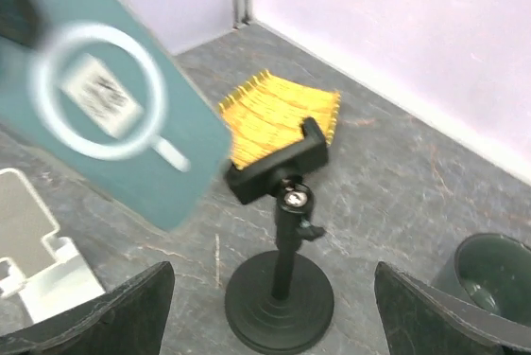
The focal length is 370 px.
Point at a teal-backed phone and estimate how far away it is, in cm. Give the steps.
Location: (95, 97)
Edge pixels: (57, 160), (148, 31)
Apparent span = sqrt((148 - 57)**2 + (160 - 31)**2) = 158 px
Physical span ~ 7.1 cm
Distance from the camera = focal length * physical span / apparent span = 370 * 7.1 / 158 = 16.6 cm
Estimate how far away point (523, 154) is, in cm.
52.2
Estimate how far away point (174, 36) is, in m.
0.701
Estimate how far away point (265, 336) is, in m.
0.349
